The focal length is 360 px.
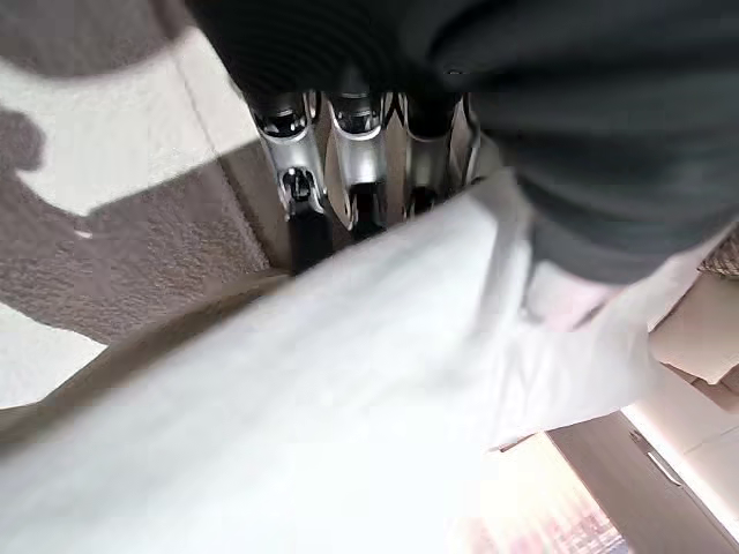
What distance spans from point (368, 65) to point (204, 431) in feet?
0.282

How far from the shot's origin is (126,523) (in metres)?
0.074

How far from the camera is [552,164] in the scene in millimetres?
68

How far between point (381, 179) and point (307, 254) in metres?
0.037

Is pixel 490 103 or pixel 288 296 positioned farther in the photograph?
pixel 288 296

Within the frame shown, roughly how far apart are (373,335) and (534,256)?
0.048 meters

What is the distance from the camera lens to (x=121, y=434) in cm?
7.7

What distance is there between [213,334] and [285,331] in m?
0.017

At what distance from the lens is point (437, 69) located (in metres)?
0.068

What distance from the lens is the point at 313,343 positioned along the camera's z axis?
90 millimetres

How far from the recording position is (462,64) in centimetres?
6.2

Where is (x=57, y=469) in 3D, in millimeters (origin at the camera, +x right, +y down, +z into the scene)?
(-65, 35, 73)

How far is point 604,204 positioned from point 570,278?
0.093 feet

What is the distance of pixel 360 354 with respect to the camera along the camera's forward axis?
0.306ft

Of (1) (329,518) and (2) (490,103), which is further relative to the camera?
(1) (329,518)

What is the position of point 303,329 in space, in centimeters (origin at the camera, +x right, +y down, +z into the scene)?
(-1.8, 0.8, 8.9)

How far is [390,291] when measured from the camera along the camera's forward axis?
0.093 m

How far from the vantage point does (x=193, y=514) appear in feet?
0.259

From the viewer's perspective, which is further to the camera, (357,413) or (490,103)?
(357,413)

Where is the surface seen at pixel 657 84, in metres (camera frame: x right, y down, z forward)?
(0.037, -0.028, 0.047)

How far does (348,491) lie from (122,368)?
0.213ft
